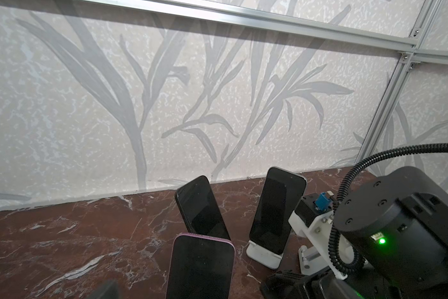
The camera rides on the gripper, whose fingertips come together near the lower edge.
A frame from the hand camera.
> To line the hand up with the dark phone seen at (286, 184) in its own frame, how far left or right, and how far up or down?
0.111m to the right; 0.107m down
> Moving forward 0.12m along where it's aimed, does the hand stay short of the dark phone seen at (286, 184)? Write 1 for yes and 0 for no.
1
